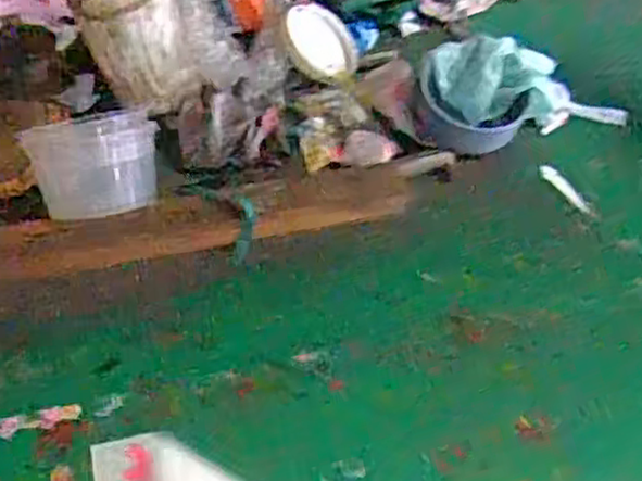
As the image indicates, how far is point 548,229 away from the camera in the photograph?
77.5cm

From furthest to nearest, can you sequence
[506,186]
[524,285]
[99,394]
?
[506,186] → [524,285] → [99,394]

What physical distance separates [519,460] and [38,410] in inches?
14.31

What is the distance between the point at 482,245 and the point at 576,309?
11.3cm

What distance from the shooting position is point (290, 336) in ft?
2.242

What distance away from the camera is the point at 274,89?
85.4 centimetres

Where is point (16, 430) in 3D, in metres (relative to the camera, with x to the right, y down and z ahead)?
(-0.228, 0.142, 0.616)

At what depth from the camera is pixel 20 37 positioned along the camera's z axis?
0.930m

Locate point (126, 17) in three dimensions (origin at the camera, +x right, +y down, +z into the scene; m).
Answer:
(-0.182, -0.208, 0.765)

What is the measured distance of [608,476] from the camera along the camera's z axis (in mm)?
584

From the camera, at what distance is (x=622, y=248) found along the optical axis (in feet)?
2.436

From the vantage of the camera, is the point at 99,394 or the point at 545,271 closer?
the point at 99,394

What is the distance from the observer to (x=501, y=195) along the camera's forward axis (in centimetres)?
81.5

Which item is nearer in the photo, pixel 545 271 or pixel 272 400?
pixel 272 400

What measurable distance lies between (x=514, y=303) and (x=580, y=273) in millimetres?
68

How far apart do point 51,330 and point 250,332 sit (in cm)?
16.1

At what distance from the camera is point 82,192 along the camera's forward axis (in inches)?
28.35

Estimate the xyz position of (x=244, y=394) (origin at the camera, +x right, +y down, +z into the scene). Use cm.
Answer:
(-6.0, 12.2, 64.9)

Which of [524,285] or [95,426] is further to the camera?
[524,285]

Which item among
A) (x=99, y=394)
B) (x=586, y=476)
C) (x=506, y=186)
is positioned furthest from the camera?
(x=506, y=186)

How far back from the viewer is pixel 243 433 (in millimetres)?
622

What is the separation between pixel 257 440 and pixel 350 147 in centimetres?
30.8

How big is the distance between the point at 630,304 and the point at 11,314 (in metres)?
0.523
